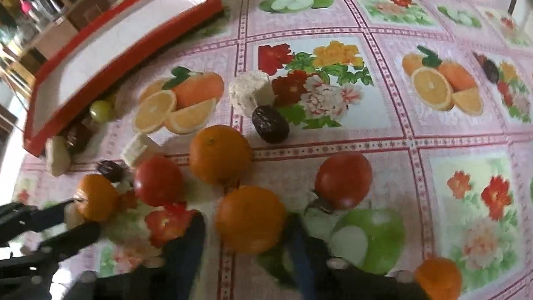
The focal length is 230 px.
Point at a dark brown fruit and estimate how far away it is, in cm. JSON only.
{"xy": [271, 124], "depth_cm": 13.8}
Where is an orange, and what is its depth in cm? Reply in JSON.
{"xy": [250, 216], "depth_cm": 10.7}
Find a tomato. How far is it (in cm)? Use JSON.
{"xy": [157, 178], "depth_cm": 13.2}
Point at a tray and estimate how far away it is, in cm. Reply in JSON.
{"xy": [170, 6], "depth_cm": 27.6}
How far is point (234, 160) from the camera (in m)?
0.126
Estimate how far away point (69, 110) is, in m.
0.200
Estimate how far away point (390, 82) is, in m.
0.145
